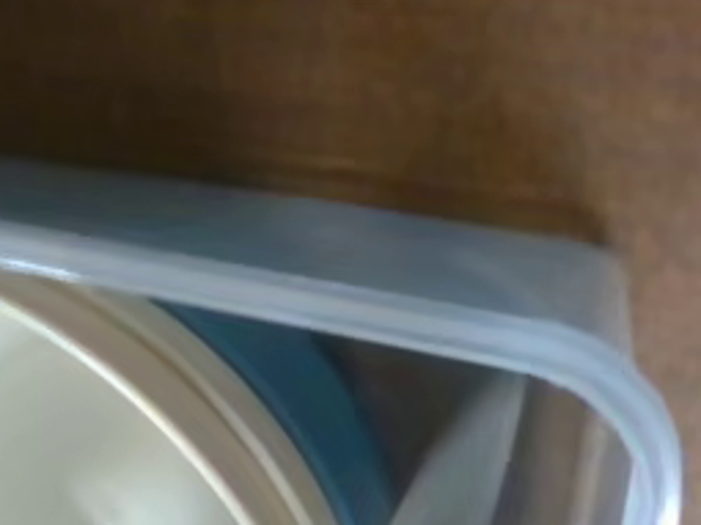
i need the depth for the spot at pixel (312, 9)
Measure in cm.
Maybe 21cm.
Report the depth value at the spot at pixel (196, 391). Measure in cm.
Estimated at 15cm.
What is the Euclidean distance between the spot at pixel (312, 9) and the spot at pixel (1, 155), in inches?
Just about 4in.
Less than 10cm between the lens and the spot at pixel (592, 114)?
Nope.
